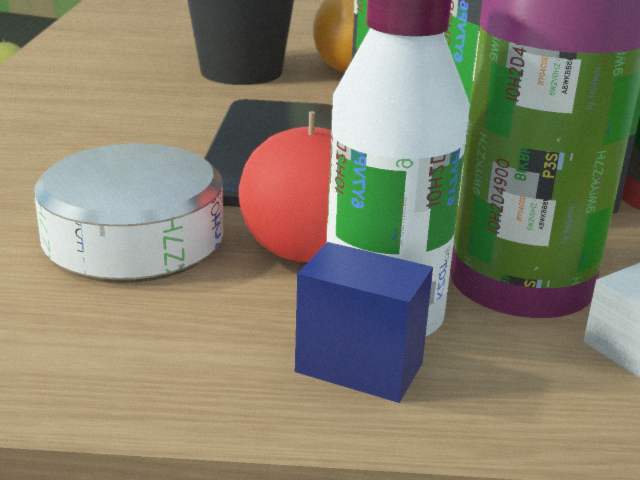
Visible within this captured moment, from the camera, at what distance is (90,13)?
801 millimetres

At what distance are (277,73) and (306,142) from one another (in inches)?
10.87

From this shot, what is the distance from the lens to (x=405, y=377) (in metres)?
0.32

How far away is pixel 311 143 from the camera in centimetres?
38.4

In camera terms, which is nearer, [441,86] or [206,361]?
[441,86]

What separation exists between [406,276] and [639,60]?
122 millimetres

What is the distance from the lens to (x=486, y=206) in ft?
1.19

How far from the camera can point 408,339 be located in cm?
31.1

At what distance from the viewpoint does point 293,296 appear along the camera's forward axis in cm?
38.3

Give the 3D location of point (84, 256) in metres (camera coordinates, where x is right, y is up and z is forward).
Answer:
(-0.102, -0.007, 0.380)

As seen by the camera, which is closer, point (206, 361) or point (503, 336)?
point (206, 361)

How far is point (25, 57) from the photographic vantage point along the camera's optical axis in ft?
2.22

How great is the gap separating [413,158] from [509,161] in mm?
52

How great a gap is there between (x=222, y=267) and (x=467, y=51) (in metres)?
0.18

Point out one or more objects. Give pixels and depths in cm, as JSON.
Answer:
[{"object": "block", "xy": [362, 320], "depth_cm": 31.2}, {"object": "can", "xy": [130, 212], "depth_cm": 37.2}]

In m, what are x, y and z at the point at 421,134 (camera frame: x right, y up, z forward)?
(0.036, 0.038, 0.313)

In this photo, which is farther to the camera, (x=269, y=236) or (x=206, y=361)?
(x=269, y=236)

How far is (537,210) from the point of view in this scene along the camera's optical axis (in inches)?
13.83
